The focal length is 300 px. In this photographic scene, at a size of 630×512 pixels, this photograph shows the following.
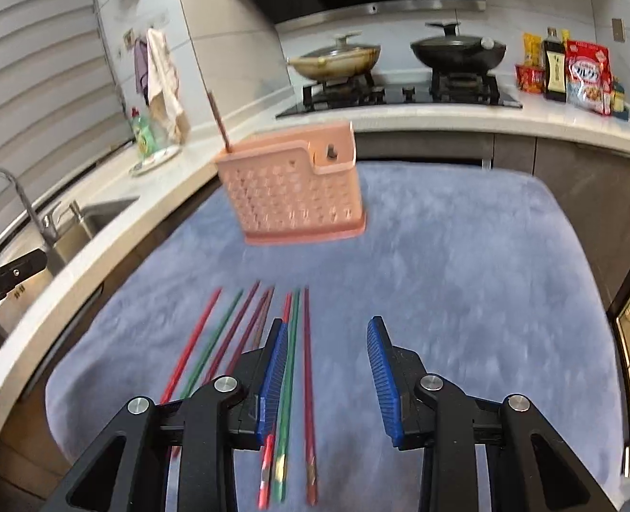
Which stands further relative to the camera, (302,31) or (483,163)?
(302,31)

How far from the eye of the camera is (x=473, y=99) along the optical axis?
0.671 meters

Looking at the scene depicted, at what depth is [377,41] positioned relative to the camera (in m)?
0.985

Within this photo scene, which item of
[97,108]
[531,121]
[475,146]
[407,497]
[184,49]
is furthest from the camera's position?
[97,108]

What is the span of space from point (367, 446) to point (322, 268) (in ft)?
0.737

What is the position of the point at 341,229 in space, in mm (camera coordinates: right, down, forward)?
(36, -36, 408)

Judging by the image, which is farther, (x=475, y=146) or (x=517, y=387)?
(x=475, y=146)

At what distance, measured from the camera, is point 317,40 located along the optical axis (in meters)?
1.062

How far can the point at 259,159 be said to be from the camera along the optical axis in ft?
1.145

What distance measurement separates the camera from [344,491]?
0.571 ft

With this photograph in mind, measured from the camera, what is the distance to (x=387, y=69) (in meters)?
1.055

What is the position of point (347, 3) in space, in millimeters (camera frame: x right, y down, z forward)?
(113, -992, 845)

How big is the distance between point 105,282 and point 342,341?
1.499ft

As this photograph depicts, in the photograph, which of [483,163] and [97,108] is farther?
[97,108]

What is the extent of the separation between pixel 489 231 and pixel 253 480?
39.8cm

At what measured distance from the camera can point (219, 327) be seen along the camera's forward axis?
329mm

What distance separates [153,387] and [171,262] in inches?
9.39

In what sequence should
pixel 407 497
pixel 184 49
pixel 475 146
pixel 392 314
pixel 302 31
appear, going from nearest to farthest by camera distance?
pixel 407 497, pixel 392 314, pixel 475 146, pixel 184 49, pixel 302 31

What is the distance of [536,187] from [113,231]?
815 mm

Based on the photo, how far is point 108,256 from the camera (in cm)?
45.6

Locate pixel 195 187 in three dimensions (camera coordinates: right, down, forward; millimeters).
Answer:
(-284, -160, 649)

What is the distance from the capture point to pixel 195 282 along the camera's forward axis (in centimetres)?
40.6

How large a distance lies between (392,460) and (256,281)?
269mm
